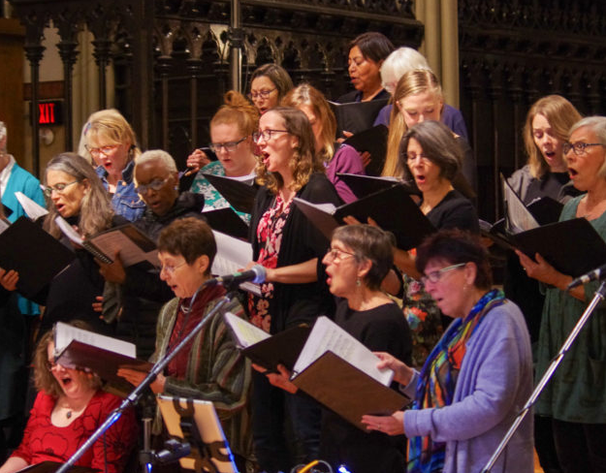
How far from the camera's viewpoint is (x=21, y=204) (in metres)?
10.4

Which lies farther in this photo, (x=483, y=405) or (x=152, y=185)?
(x=152, y=185)

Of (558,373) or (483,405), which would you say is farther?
(558,373)

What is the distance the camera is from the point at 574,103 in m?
17.1

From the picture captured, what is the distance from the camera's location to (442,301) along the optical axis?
7317 millimetres

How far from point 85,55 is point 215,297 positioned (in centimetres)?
746

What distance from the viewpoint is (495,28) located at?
16.7m

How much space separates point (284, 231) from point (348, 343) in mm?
1896

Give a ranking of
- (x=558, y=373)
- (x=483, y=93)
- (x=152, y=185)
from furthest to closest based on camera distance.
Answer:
(x=483, y=93), (x=152, y=185), (x=558, y=373)

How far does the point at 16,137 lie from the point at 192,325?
26.9 ft

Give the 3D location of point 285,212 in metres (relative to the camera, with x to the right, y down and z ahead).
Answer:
(-0.06, -0.08, 8.89)

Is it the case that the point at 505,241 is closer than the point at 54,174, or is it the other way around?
the point at 505,241

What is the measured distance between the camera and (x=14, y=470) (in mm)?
9036

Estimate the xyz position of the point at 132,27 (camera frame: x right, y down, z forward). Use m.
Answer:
(-0.79, -0.96, 12.72)

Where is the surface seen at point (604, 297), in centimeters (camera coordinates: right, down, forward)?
(84, 17, 766)

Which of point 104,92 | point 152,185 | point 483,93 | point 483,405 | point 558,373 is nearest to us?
point 483,405

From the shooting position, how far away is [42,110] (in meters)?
16.2

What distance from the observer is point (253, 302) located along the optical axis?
29.7 ft

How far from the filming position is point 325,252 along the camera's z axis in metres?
8.73

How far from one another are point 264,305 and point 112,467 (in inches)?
28.5

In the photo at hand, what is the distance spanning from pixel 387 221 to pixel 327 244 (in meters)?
0.69

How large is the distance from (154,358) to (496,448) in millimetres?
2145

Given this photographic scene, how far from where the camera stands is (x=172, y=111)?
15.5 metres
